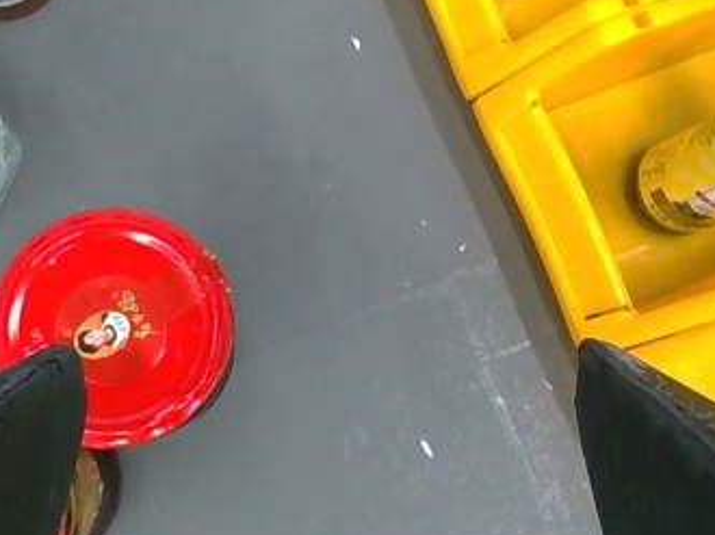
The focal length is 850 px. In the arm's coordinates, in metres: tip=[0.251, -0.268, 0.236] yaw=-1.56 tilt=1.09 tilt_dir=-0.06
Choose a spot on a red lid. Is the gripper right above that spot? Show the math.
Red lid: at (115, 284)
Going straight down, the gripper lands at: (269, 406)
Error right in the image: about -0.049 m
Error up in the image: about 0.028 m
Image right, in the arm's axes = (cos(yaw), sin(yaw)) = (cos(-1.56), sin(-1.56)) = (0.011, -1.000)
Image up, in the arm's axes = (-sin(yaw), cos(yaw)) = (1.000, 0.011)
Move = error right * image right + error up * image up = -0.049 * (0.011, -1.000) + 0.028 * (1.000, 0.011) = (0.027, 0.049) m
Goal = tip + move = (0.251, -0.268) + (0.027, 0.049) = (0.278, -0.219) m
Length of the move = sqrt(0.027^2 + 0.049^2) = 0.056 m
Lined up (within 0.02 m)? 0.056 >= 0.02, so no
